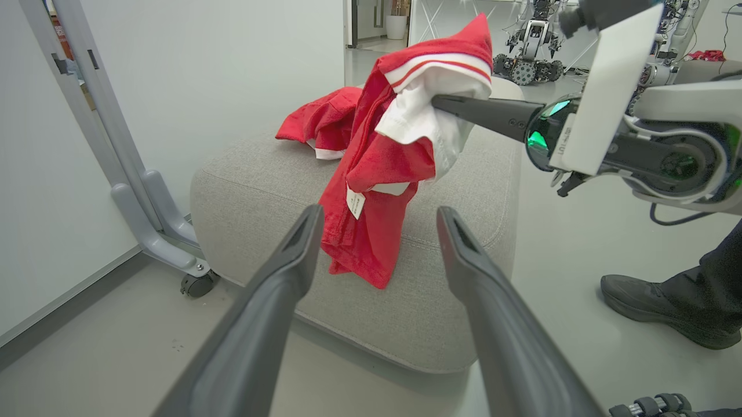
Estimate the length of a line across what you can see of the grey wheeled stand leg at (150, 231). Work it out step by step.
True size ≈ 30.2 cm
Edges: (111, 189), (207, 291)
Apparent size = sqrt((207 - 111)^2 + (291 - 189)^2) = 140 px
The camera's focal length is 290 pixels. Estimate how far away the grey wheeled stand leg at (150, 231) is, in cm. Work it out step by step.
Depth = focal length * true size / apparent size = 290 * 30.2 / 140 = 62.6 cm
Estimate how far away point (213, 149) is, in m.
0.806
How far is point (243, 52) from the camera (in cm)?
81.7
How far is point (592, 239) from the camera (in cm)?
88.3
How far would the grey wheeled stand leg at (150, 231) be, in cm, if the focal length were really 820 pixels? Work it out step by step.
Depth = focal length * true size / apparent size = 820 * 30.2 / 140 = 176.9 cm
